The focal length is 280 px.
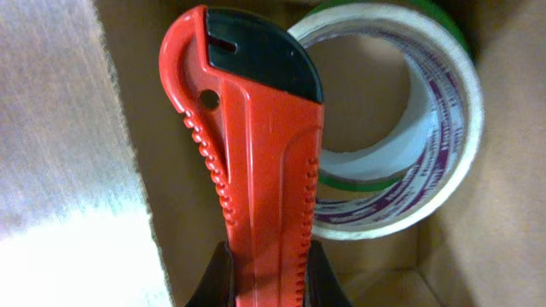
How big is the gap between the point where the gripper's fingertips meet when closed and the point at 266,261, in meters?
0.021

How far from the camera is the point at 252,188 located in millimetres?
69

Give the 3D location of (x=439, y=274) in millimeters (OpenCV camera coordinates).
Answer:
(104, 75, 169)

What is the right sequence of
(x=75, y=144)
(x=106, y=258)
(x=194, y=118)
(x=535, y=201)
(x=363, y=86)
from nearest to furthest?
(x=194, y=118)
(x=535, y=201)
(x=363, y=86)
(x=75, y=144)
(x=106, y=258)

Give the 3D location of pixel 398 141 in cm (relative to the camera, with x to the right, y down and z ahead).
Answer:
(7.8, -0.7, 16.8)

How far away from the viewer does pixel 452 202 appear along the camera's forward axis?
5.85 inches

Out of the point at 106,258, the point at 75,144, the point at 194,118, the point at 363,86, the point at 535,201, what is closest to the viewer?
the point at 194,118

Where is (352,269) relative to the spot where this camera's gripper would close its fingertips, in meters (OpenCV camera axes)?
(0.062, 0.053, 0.111)

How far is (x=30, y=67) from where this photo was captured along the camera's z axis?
181mm

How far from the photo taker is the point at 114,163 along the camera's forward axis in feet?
0.642

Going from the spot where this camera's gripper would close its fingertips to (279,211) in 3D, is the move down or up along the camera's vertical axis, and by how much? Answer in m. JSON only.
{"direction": "up", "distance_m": 0.020}

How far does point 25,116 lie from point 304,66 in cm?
22.0

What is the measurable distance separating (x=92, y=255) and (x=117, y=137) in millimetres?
103

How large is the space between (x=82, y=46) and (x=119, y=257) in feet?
0.513

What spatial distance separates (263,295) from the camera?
0.078m

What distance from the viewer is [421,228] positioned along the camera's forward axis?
190 mm

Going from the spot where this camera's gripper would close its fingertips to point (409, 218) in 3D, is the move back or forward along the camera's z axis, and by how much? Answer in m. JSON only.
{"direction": "forward", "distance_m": 0.025}

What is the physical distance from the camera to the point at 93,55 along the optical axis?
17.6cm

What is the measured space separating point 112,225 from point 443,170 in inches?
8.71

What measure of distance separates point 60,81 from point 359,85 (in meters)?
0.195

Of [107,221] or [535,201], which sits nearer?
[535,201]

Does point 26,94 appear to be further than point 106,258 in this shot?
No

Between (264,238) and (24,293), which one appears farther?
(24,293)

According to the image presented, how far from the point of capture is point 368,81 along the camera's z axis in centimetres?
17.0

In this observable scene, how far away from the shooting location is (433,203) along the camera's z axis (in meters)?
0.117

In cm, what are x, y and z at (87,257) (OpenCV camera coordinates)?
(-14.7, 8.4, 22.0)

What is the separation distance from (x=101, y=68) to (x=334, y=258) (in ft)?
0.682
